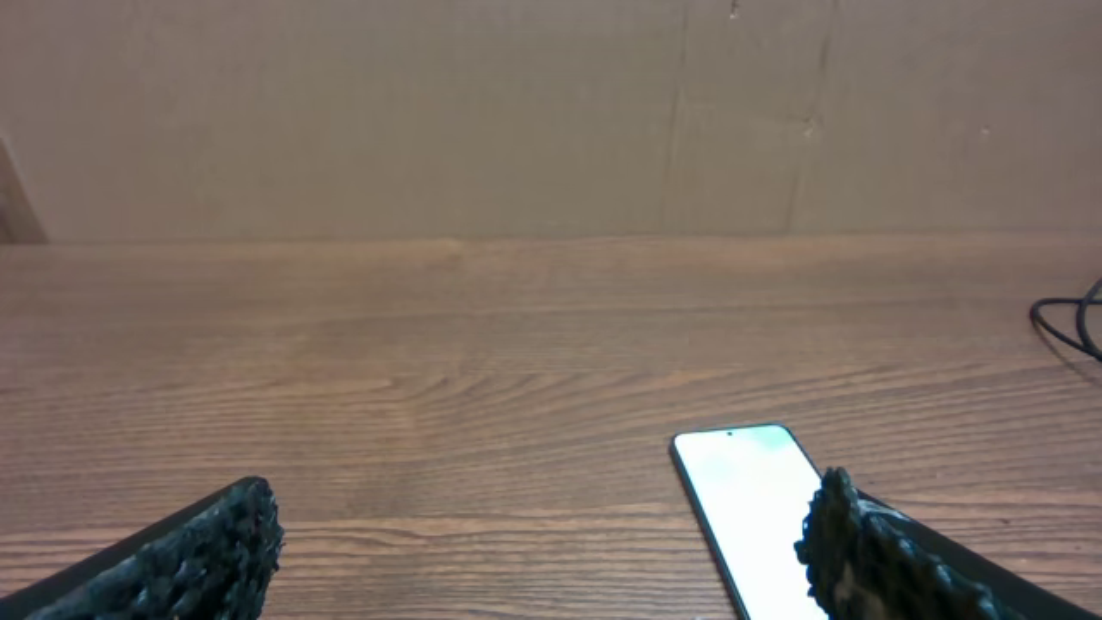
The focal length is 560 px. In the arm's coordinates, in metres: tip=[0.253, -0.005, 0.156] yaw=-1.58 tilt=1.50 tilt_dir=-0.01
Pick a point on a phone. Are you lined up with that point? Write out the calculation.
Phone: pixel (748, 471)
Spot straight below the gripper: below the image
Offset right in the image ≈ 0.115 m
Offset up in the image ≈ 0.161 m
Image right, in the arm's axes = (cos(yaw), sin(yaw)) = (cos(-1.58), sin(-1.58)) = (-0.009, -1.000)
Image up, in the arm's axes = (-sin(yaw), cos(yaw)) = (1.000, -0.009)
Move = offset right × image right + offset up × image up = 0.115 × (-0.009, -1.000) + 0.161 × (1.000, -0.009) = (0.160, -0.116) m
Goal = tip + move = (0.253, -0.005) + (0.160, -0.116) = (0.413, -0.121) m
Length of the move = √(0.160² + (-0.116)²) = 0.198 m
Lined up (within 0.02 m)? 0.198 ≥ 0.02, so no
